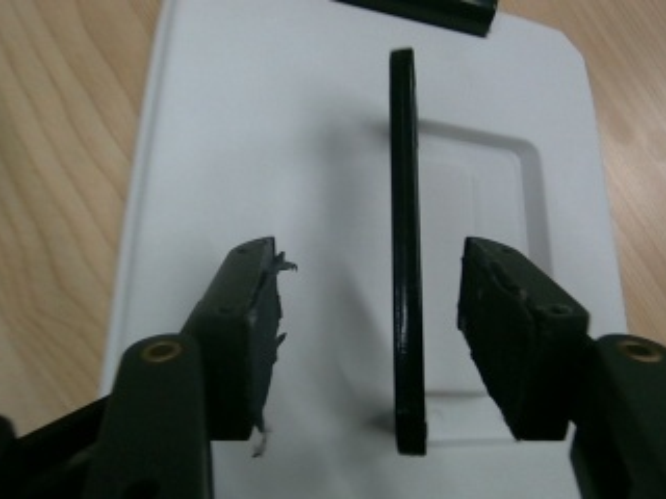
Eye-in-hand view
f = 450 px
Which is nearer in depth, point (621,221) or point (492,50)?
point (492,50)
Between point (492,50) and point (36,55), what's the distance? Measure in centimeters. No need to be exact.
17 cm
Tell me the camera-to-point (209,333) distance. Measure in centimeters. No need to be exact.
7 cm
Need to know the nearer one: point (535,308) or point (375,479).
point (535,308)
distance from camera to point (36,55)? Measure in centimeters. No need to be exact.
16 cm
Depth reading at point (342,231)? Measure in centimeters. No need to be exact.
15 cm
